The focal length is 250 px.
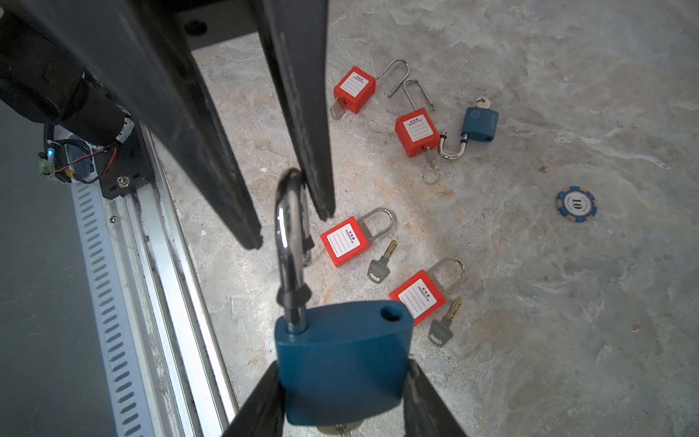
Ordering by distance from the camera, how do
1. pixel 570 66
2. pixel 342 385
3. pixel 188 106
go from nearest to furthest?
pixel 188 106, pixel 342 385, pixel 570 66

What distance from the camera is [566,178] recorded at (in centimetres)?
29.0

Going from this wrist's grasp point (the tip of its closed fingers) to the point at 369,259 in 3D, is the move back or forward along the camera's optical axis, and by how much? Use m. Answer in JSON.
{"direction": "forward", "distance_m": 0.197}

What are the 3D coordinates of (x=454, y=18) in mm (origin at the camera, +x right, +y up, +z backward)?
(174, 299, -362)

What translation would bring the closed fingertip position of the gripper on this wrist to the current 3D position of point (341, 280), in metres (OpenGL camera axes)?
(0.006, 0.000, -0.195)

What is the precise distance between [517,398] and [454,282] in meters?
0.117

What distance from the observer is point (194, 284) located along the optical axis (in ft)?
1.003

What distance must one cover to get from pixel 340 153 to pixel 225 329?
24.8cm

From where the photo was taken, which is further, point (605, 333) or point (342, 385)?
point (605, 333)

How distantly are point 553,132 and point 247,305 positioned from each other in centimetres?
42.5

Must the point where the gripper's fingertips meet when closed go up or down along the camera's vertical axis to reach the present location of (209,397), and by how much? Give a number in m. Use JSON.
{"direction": "down", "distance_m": 0.117}

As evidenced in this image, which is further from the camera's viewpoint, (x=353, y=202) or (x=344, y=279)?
(x=353, y=202)

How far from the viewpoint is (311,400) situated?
0.248ft

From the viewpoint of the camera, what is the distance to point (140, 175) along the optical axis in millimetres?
341

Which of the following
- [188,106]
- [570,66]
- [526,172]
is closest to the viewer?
[188,106]

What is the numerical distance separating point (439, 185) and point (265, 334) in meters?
0.265

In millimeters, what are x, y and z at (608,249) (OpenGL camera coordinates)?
(296, -14, -267)

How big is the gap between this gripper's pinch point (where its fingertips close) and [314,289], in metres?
0.198

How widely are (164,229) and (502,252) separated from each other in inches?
16.68

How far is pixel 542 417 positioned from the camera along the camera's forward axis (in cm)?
23.8

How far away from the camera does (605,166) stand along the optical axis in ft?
0.945

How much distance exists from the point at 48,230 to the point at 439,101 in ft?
1.854

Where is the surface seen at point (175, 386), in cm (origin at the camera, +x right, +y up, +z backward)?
(-18.3, -16.0, -27.8)

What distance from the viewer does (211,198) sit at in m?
0.064

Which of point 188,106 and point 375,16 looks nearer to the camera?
point 188,106

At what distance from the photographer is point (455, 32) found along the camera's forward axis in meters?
0.355

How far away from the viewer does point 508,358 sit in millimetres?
252
